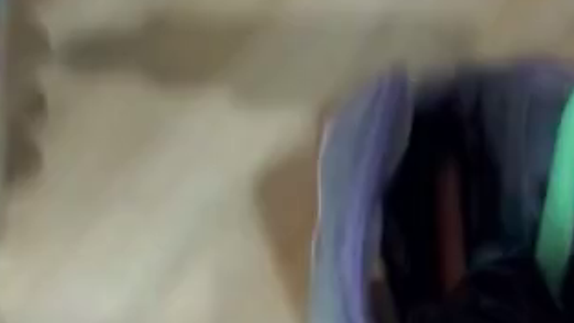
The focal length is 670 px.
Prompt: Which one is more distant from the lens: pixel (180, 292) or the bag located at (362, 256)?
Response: Pixel (180, 292).

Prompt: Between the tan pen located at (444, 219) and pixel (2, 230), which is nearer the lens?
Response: The tan pen located at (444, 219).

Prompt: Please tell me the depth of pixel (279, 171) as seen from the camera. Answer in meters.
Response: 0.286 meters.

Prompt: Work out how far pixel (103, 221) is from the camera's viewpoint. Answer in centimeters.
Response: 28.4 centimeters.

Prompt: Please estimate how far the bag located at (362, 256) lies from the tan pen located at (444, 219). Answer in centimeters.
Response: 4.9 centimeters.

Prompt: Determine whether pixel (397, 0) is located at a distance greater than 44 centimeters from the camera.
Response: No.

